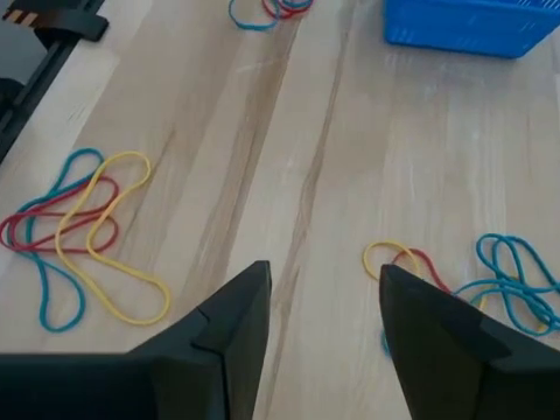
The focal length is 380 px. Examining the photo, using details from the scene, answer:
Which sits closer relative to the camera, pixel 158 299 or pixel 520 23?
pixel 158 299

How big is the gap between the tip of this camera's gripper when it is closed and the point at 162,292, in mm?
166

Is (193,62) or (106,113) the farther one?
(193,62)

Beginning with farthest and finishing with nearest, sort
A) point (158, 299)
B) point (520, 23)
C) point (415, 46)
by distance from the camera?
point (415, 46)
point (520, 23)
point (158, 299)

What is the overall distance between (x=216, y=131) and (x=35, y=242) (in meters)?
0.146

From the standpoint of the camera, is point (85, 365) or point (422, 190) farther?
point (422, 190)

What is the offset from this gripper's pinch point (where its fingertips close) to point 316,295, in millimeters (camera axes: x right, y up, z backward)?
(10, -37, -136)

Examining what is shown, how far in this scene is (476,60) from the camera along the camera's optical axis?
0.333m

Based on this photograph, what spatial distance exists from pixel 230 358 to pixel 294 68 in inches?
11.93

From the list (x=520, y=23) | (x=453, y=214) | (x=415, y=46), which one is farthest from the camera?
(x=415, y=46)

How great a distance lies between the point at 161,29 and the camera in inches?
13.48

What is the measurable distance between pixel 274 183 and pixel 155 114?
0.370ft

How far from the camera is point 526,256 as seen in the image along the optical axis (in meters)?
0.256

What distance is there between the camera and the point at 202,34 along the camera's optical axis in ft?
1.119

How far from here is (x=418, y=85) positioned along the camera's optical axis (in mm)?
319

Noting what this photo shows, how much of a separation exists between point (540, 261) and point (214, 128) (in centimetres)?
25.6

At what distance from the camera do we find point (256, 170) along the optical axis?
0.927 ft

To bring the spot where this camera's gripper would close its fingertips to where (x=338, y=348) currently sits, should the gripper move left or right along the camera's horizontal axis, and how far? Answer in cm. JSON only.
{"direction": "right", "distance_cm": 2.2}

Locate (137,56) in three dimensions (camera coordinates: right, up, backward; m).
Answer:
(-0.123, 0.132, -0.329)

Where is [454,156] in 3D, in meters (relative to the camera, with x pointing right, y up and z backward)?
(0.137, 0.041, -0.290)

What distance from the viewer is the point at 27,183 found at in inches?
10.87

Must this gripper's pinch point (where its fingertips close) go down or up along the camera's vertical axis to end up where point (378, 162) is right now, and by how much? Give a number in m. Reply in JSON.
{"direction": "up", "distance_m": 0.055}

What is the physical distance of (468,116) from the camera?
30.7 cm

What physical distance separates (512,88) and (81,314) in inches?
14.88

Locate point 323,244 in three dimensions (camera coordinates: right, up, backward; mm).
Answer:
(30, -24, -259)

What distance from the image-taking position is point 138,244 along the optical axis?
258 mm

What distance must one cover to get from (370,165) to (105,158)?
7.84 inches
